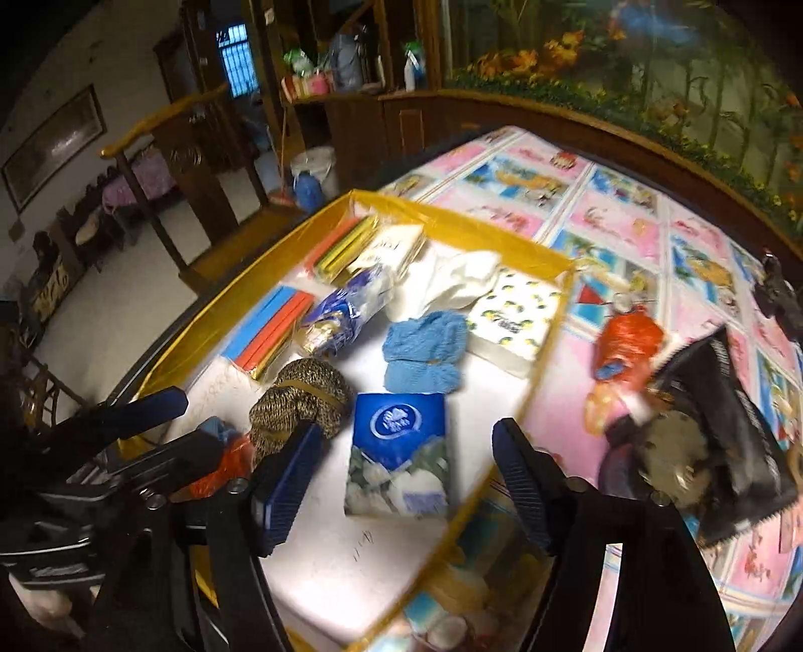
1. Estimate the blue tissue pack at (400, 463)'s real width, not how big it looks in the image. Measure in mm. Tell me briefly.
roughly 48 mm
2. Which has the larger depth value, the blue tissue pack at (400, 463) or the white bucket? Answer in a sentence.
The more distant is the white bucket.
